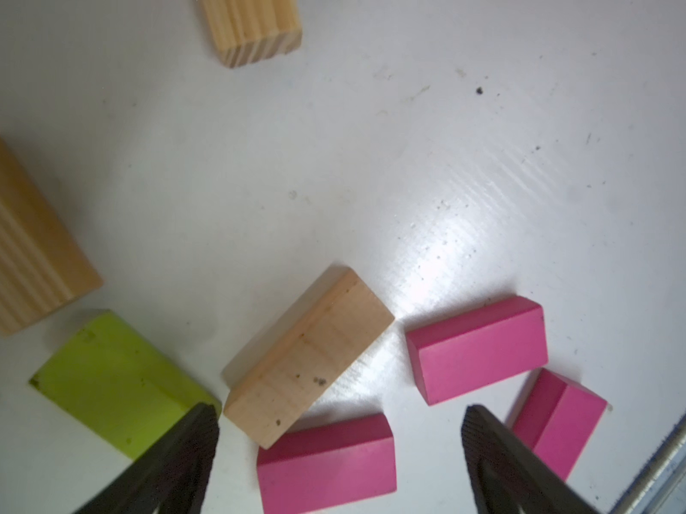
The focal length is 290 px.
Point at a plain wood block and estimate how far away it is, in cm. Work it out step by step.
Position in the image: (344, 322)
Endpoints: (240, 427), (372, 292)
Size in pixels = √((372 - 240)² + (427 - 292)²) = 189 px
Physical size ≈ 7.3 cm
Distance from the camera = focal length · physical size / size in pixels = 290 · 7.3 / 189 = 11.2 cm
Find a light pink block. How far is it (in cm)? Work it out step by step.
Position in the image: (327, 466)
Endpoints: (258, 480), (394, 452)
Size in pixels = √((394 - 258)² + (480 - 452)²) = 139 px
Physical size ≈ 5.7 cm
Distance from the camera = focal length · physical size / size in pixels = 290 · 5.7 / 139 = 11.9 cm
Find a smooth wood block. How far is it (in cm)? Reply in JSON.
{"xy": [4, 247], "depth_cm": 9.1}
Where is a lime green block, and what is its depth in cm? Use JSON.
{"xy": [107, 377], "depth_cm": 10.4}
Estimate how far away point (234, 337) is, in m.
0.120
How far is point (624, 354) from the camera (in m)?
0.151
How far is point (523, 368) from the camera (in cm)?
12.6
